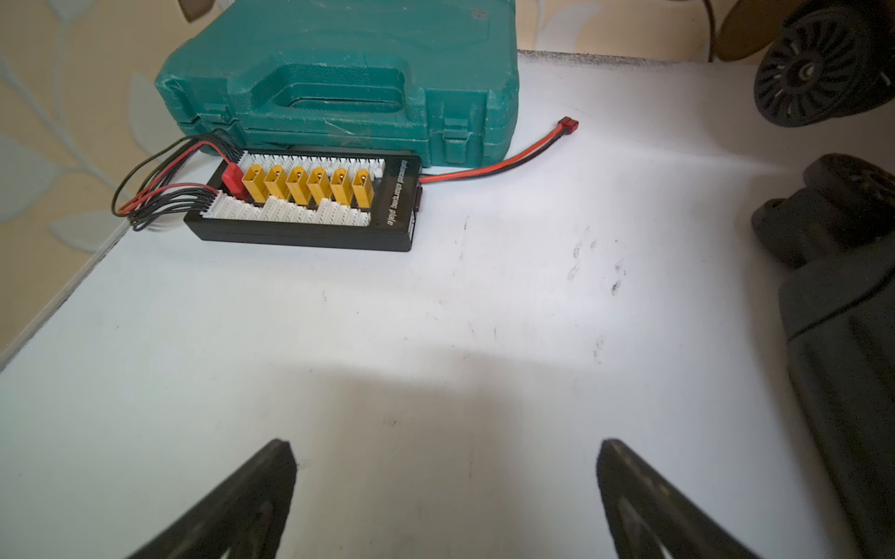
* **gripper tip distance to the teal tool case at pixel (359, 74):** 23.4 centimeters
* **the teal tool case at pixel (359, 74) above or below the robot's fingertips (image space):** above
